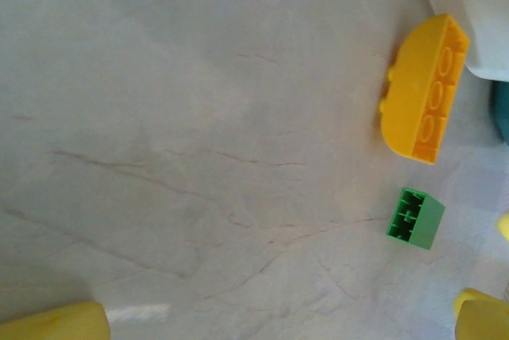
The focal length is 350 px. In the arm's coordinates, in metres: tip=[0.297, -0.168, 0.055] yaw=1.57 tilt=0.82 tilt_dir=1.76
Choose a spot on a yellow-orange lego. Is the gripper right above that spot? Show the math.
Yellow-orange lego: at (424, 74)
Spot straight below the gripper: (200, 269)
Gap right in the picture ~ 0.105 m
Gap up in the picture ~ 0.063 m
Picture right, in the arm's axes = (cos(yaw), sin(yaw)) = (cos(1.57), sin(1.57)) = (0.001, 1.000)
Picture up, in the arm's axes = (-sin(yaw), cos(yaw)) = (-1.000, 0.001)
Move = gap right * picture right + gap up * picture up = 0.105 * (0.001, 1.000) + 0.063 * (-1.000, 0.001) = (-0.063, 0.105) m
Goal = tip + move = (0.297, -0.168) + (-0.063, 0.105) = (0.234, -0.063) m
Length of the move = sqrt((-0.063)**2 + 0.105**2) = 0.122 m
Lined up (within 0.02 m)? 0.122 >= 0.02, so no
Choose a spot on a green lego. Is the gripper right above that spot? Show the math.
Green lego: at (417, 218)
Spot straight below the gripper: (200, 269)
Gap right in the picture ~ 0.134 m
Gap up in the picture ~ -0.017 m, after correcting for the viewing angle (in raw pixels, the point is above the landing spot)
Picture right, in the arm's axes = (cos(yaw), sin(yaw)) = (cos(1.57), sin(1.57)) = (0.001, 1.000)
Picture up, in the arm's axes = (-sin(yaw), cos(yaw)) = (-1.000, 0.001)
Move = gap right * picture right + gap up * picture up = 0.134 * (0.001, 1.000) + (-0.017) * (-1.000, 0.001) = (0.017, 0.134) m
Goal = tip + move = (0.297, -0.168) + (0.017, 0.134) = (0.314, -0.034) m
Length of the move = sqrt(0.017**2 + 0.134**2) = 0.135 m
Lined up (within 0.02 m)? 0.135 >= 0.02, so no
